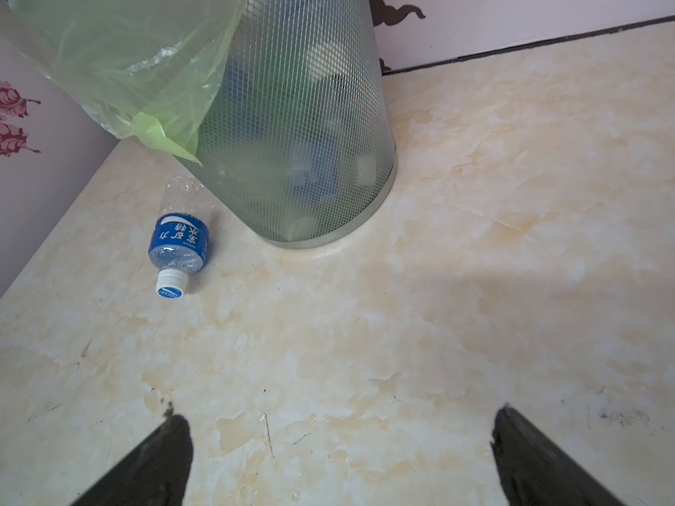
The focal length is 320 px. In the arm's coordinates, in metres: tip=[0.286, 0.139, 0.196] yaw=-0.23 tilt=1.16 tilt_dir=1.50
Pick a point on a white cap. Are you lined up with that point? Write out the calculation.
White cap: at (173, 278)
Going straight down, the gripper lands at: (425, 476)
Error right in the image ≈ -0.246 m
Error up in the image ≈ 0.180 m
Image right, in the arm's axes = (cos(yaw), sin(yaw)) = (cos(-0.23), sin(-0.23)) = (0.974, -0.228)
Image up, in the arm's axes = (-sin(yaw), cos(yaw)) = (0.228, 0.974)
Move = error right * image right + error up * image up = -0.246 * (0.974, -0.228) + 0.180 * (0.228, 0.974) = (-0.199, 0.231) m
New position = tip + move = (0.286, 0.139) + (-0.199, 0.231) = (0.087, 0.370) m
Distance to move = sqrt((-0.199)^2 + 0.231^2) = 0.305 m
Lined up (within 0.02 m)? 0.305 >= 0.02, so no
